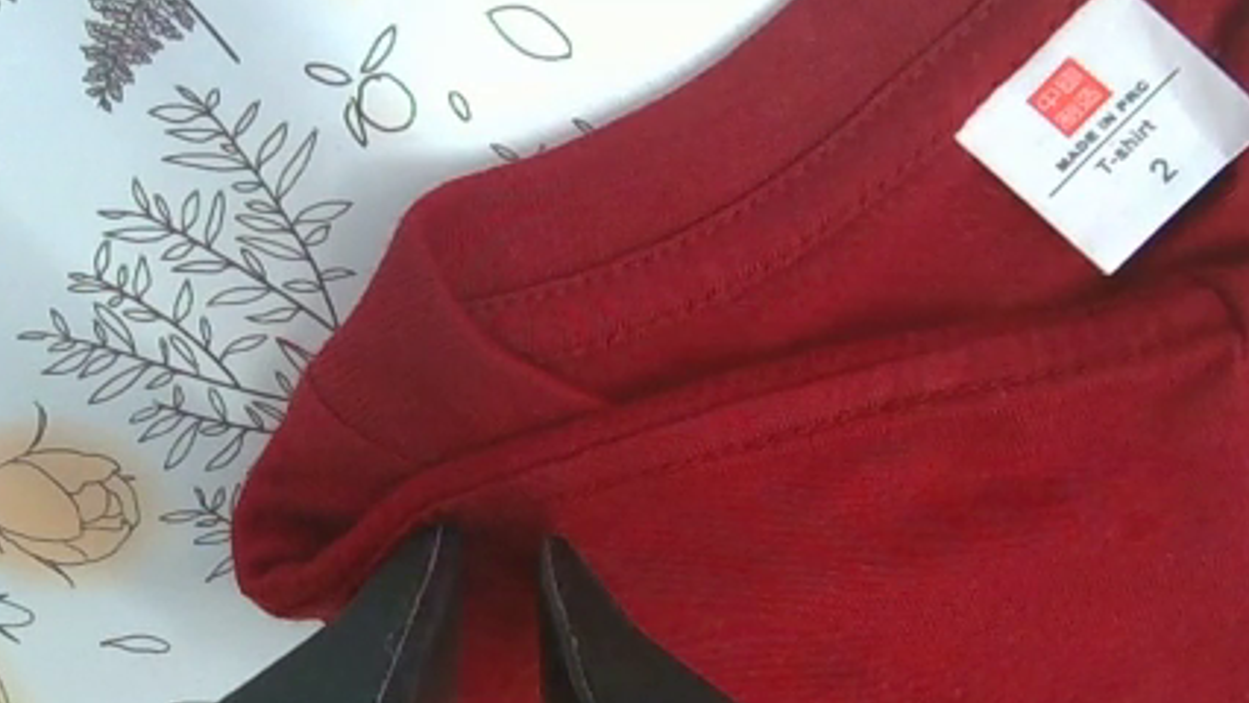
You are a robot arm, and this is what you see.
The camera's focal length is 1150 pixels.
The span of the white neck label from edge to edge is 1.0 inches.
Between the collar @ (754,235) and the white neck label @ (1109,118), the distance is 1.8 inches.
The collar appears at a camera distance of 5.5 inches.
